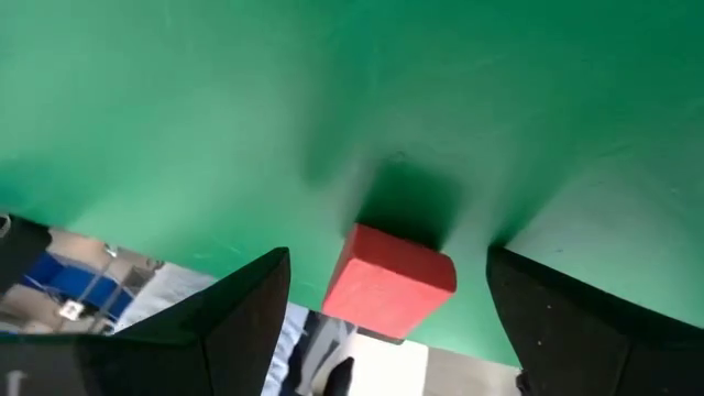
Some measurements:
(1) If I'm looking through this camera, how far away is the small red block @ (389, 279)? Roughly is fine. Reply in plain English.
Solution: Maybe 10 cm.
